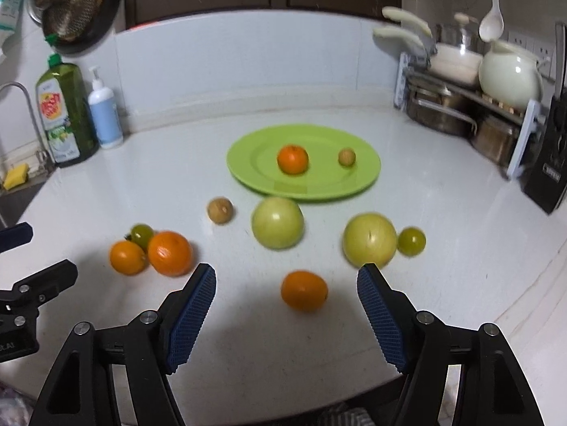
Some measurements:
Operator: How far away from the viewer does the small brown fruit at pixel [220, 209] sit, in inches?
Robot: Close to 9.9 inches.
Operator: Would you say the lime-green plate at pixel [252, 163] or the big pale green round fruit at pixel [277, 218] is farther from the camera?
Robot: Looks like the lime-green plate.
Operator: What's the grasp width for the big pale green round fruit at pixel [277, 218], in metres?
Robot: 0.047 metres wide.
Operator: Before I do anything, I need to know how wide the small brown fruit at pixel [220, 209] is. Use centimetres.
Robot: Around 2.8 centimetres across.
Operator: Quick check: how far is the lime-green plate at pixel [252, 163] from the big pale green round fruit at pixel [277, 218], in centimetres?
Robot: About 15.7 centimetres.
